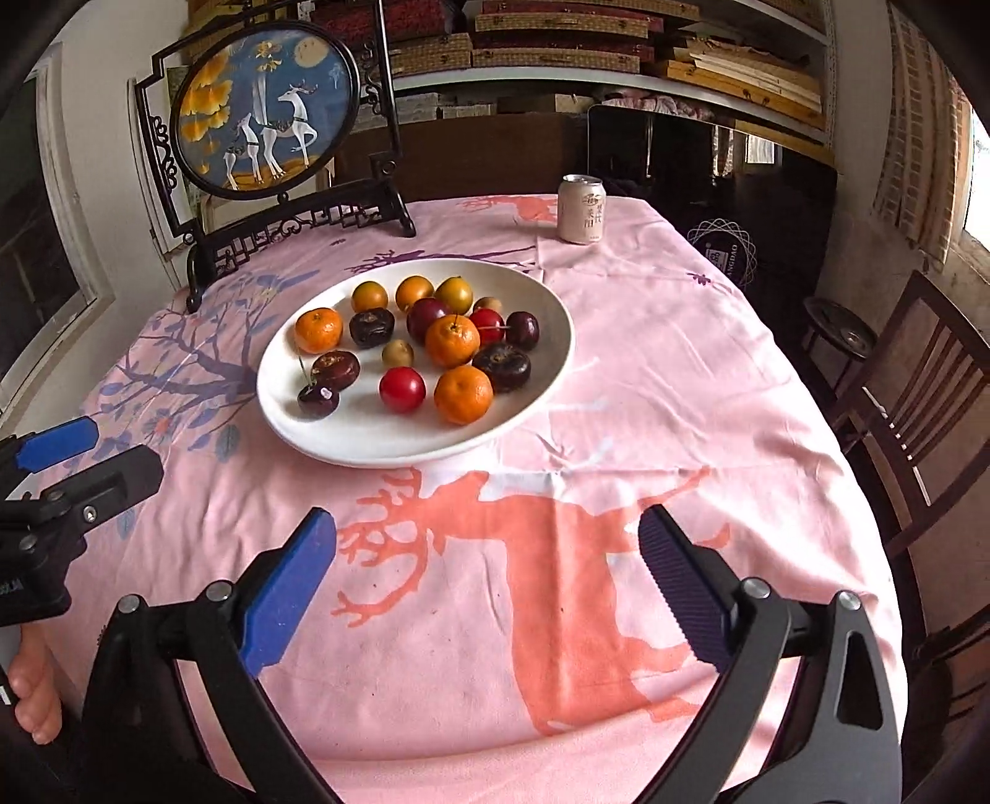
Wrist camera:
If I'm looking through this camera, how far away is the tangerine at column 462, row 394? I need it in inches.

9.4

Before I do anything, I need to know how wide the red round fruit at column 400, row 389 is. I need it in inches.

1.3

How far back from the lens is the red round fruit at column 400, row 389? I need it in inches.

9.8

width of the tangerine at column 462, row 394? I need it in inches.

1.5

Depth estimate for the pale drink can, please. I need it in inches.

16.8

